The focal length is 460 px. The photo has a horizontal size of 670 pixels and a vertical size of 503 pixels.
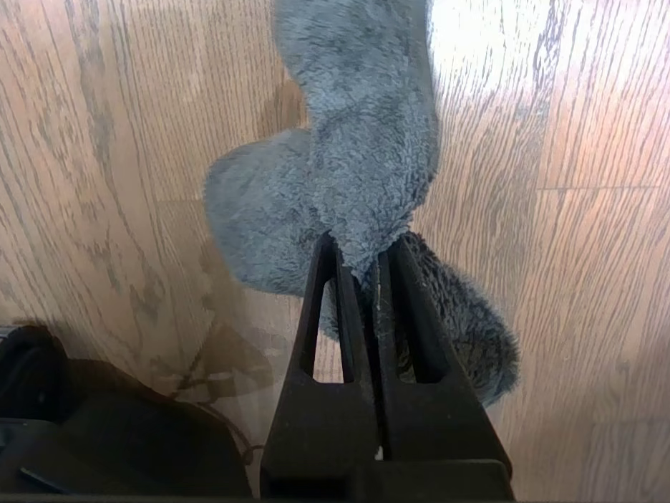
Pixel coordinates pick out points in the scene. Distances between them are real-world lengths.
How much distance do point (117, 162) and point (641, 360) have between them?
25.26 inches

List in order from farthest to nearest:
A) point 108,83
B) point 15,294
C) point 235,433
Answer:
point 235,433 → point 15,294 → point 108,83

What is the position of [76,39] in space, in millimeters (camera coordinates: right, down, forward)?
(-222, -183, 389)

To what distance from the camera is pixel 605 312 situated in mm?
542

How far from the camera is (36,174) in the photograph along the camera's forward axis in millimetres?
434

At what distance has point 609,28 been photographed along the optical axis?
0.412 meters

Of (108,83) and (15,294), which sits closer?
(108,83)

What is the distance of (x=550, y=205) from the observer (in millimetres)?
481

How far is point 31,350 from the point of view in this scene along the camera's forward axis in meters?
0.469

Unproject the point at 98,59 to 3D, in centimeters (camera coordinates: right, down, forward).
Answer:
(-20.8, -16.8, 39.7)

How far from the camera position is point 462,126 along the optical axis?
1.437 ft

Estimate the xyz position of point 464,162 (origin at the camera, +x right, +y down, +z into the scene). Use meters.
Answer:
(0.125, -0.086, 0.453)

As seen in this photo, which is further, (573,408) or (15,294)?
(573,408)

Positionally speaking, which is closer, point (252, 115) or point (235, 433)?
point (252, 115)

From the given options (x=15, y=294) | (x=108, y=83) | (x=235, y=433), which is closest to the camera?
(x=108, y=83)

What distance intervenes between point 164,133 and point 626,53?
1.407 feet

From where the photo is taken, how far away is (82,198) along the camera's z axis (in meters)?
0.446

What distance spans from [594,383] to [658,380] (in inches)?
3.15

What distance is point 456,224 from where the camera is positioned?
0.482 m

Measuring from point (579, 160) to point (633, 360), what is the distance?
28.2 cm

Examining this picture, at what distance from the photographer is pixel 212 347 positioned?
1.717ft

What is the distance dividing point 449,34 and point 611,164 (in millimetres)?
213

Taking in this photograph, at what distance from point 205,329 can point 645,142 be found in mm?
496
